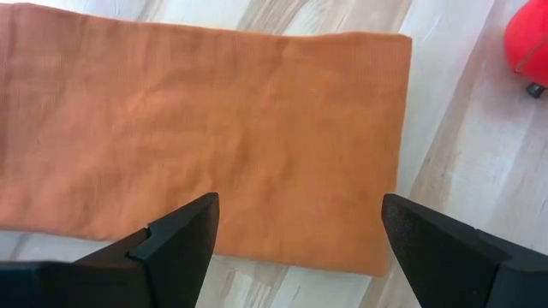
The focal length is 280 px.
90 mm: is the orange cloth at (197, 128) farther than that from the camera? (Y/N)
Y

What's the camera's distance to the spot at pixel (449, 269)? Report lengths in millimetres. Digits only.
71

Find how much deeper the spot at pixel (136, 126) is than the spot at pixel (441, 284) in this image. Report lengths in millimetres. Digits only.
77

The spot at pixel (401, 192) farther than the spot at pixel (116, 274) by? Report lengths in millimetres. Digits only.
108

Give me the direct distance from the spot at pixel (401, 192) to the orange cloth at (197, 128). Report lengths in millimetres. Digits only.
120

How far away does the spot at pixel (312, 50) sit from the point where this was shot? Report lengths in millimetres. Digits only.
145

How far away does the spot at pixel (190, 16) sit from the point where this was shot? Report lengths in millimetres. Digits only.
165

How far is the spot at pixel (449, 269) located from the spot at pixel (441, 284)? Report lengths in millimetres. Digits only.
6

